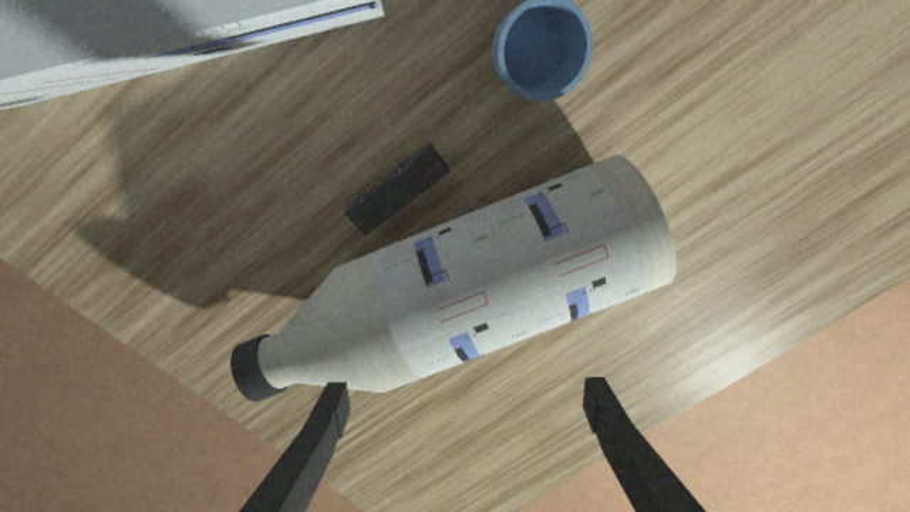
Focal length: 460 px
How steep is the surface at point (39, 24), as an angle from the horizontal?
roughly 0 degrees
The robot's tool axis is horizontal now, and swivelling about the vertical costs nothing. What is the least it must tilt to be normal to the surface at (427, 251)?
roughly 19 degrees
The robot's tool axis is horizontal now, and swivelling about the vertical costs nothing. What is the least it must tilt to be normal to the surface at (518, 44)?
roughly 90 degrees
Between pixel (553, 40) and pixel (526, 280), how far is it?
roughly 109 millimetres
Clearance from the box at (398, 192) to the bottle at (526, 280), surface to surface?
roughly 9 millimetres
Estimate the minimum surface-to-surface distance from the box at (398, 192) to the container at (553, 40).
roughly 42 millimetres
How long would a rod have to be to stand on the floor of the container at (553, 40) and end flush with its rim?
roughly 21 millimetres
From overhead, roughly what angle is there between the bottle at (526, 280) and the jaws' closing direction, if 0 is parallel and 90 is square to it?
roughly 20 degrees
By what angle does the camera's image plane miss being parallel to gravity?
roughly 64 degrees
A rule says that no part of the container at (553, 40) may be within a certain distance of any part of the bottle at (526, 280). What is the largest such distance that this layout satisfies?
roughly 34 millimetres
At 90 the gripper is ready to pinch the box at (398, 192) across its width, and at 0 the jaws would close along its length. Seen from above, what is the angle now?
roughly 34 degrees
